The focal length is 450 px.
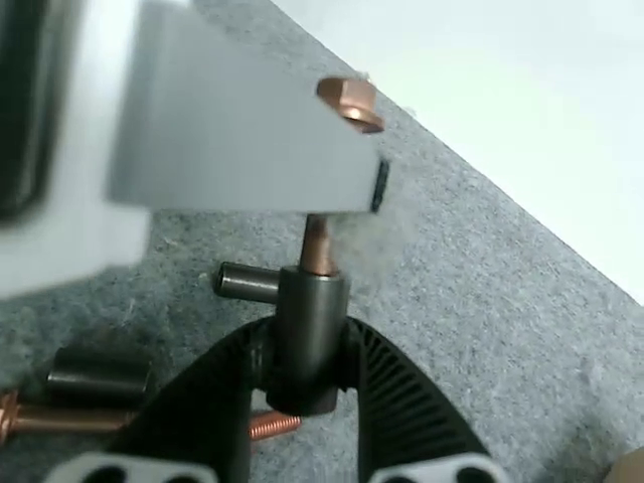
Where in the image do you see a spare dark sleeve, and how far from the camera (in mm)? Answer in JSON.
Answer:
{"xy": [245, 282], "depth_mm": 219}

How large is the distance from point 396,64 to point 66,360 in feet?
1.27

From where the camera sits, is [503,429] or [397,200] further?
[397,200]

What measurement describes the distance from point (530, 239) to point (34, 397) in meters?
0.37

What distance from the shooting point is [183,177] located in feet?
0.20

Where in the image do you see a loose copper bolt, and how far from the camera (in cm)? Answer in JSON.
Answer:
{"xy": [50, 416], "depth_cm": 15.4}

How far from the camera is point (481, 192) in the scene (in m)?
0.41

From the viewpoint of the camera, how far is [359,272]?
27.5 cm

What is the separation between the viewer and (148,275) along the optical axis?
21.2 cm

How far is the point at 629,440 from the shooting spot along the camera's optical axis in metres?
0.28

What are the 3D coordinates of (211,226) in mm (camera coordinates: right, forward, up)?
(-66, 247, 8)

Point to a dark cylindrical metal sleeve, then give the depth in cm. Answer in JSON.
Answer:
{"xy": [310, 302], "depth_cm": 10.7}

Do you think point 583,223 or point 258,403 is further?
point 583,223

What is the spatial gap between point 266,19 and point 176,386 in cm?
45.1

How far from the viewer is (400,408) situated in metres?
0.09

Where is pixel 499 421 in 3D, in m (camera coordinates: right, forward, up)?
(0.090, 0.247, -0.098)

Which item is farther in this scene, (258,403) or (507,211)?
(507,211)

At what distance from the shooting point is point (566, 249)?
41.7 cm

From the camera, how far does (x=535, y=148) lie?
0.41 meters

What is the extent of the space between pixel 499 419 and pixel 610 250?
238 mm
